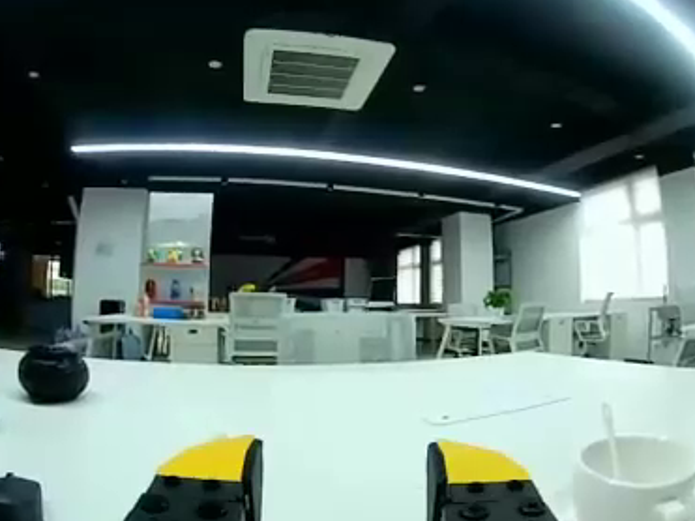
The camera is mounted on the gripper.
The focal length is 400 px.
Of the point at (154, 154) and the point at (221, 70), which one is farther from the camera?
the point at (154, 154)
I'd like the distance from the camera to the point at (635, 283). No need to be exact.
3.9 m
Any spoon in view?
yes
